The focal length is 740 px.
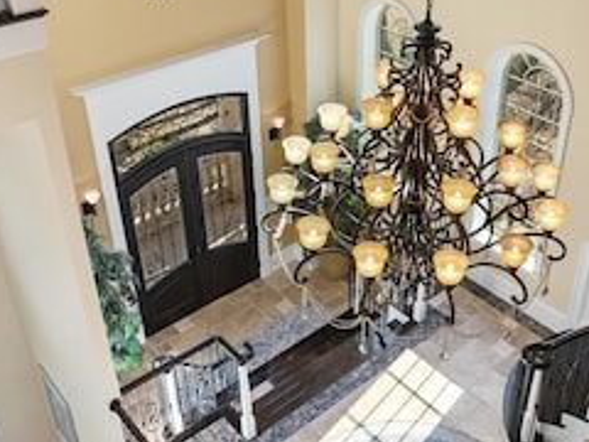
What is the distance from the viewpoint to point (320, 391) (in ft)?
22.8

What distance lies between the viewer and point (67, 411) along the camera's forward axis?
6654 millimetres

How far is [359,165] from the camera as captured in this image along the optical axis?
3.50 m

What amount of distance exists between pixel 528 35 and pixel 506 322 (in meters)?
2.82

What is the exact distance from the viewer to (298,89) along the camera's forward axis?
7.90m

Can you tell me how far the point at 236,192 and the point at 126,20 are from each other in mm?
2353

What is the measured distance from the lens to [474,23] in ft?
20.4

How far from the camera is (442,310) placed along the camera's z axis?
7643 mm

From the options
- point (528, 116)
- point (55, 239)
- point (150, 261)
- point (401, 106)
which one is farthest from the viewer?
point (150, 261)

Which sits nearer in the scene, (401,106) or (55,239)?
(401,106)

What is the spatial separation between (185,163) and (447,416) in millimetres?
3475

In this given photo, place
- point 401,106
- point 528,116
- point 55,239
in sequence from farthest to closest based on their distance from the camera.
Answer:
point 528,116 > point 55,239 > point 401,106

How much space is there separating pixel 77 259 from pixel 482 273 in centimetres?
417

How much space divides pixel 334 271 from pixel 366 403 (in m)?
1.72

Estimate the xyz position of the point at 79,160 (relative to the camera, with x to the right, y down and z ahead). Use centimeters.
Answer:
(-190, -56, 676)

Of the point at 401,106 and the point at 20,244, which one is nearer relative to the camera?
the point at 401,106

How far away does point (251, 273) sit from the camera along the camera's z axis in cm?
858

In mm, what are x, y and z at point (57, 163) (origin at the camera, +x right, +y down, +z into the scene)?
(-1407, -363, 4539)

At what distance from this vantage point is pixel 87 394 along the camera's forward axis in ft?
19.4

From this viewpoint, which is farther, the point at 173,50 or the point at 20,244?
the point at 173,50

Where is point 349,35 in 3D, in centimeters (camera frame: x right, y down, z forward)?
(58, -192, 750)

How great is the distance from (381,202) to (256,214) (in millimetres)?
5377

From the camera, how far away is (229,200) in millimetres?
8180
